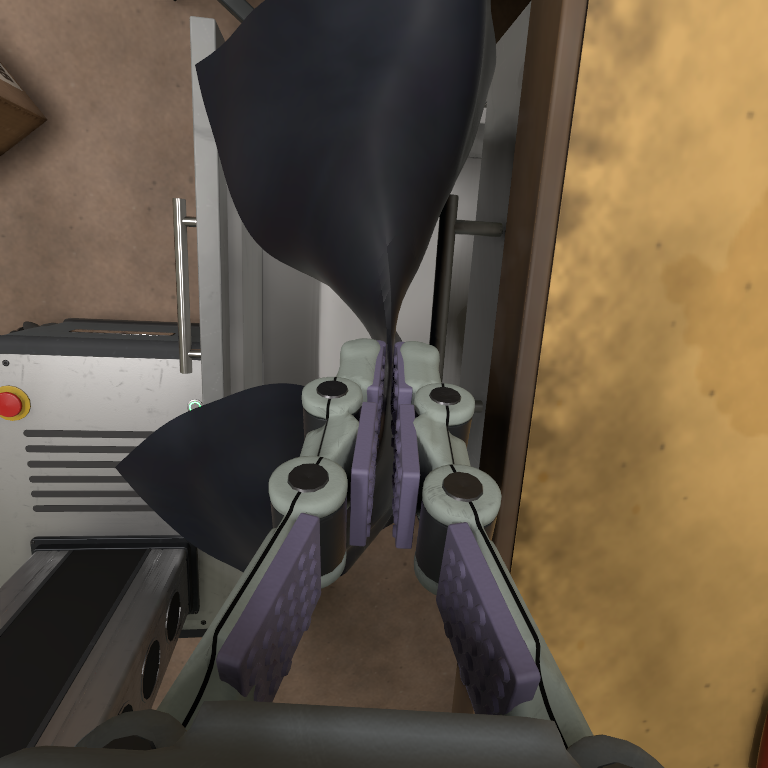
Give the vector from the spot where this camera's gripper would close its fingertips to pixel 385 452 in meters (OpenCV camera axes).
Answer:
(0.000, 0.018, 0.028)

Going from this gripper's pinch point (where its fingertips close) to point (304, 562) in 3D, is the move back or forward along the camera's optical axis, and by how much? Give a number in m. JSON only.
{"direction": "back", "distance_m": 0.059}

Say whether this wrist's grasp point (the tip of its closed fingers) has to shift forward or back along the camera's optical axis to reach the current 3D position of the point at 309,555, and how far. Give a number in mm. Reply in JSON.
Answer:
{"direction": "back", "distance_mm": 55}

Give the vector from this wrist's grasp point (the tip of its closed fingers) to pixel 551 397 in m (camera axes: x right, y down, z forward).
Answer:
(0.057, 0.000, 0.031)

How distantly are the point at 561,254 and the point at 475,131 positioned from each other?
0.119m

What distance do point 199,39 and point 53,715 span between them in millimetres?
575

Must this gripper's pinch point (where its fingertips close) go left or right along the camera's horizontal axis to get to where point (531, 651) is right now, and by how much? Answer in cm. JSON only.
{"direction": "right", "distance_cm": 2.0}

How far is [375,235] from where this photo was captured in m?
0.145

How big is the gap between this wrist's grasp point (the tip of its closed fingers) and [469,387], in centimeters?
27.4

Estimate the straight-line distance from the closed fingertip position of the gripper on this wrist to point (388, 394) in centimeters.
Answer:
1.0

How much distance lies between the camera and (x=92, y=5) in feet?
2.465

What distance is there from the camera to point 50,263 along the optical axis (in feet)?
2.734

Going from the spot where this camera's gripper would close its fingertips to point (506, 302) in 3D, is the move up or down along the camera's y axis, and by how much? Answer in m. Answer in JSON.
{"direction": "up", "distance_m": 0.035}

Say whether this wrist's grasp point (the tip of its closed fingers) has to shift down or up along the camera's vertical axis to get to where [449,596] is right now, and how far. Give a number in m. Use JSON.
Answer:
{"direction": "down", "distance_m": 0.033}

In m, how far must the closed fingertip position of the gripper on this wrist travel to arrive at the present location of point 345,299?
0.044

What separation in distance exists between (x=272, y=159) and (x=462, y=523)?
0.459 feet

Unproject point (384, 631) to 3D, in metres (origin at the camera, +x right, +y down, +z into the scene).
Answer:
(0.001, 0.549, 1.095)

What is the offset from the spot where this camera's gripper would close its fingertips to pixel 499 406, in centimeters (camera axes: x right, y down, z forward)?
(4.2, 0.3, 4.3)

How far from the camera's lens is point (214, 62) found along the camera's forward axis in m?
0.191

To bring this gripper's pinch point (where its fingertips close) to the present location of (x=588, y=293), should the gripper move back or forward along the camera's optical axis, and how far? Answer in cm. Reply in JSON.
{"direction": "forward", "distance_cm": 2.3}
